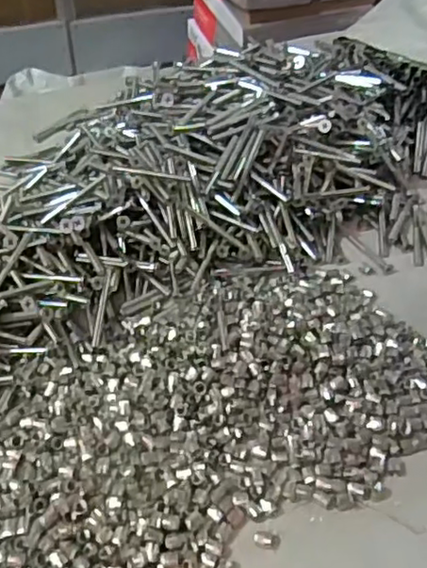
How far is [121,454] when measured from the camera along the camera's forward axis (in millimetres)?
449

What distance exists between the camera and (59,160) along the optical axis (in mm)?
716

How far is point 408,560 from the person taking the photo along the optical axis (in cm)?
40.7

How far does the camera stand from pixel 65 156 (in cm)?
71.2

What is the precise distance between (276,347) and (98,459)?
165 mm

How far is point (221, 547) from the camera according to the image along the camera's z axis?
0.41 meters

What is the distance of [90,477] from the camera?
43.7 cm

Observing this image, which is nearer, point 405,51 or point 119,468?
point 119,468

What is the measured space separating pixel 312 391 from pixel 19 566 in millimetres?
240

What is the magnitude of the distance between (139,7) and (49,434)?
1.51 metres

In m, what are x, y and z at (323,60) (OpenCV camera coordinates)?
(0.134, -0.273, 0.759)

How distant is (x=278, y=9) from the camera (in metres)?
1.21

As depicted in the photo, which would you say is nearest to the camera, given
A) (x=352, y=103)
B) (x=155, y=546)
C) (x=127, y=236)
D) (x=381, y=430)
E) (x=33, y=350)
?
(x=155, y=546)

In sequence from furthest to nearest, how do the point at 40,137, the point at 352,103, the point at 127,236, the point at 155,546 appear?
the point at 40,137 > the point at 352,103 > the point at 127,236 > the point at 155,546

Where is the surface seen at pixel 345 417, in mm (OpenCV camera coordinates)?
(96, 98, 469)

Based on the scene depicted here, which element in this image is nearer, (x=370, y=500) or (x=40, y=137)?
(x=370, y=500)

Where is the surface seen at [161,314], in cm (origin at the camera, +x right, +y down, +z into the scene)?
(-4.7, 2.7, 56.3)

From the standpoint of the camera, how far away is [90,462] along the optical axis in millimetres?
443

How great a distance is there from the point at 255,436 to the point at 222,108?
340mm

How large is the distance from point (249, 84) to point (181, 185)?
0.16 metres

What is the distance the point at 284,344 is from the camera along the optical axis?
511 mm

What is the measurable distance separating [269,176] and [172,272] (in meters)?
0.13

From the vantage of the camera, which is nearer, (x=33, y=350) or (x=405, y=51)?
(x=33, y=350)
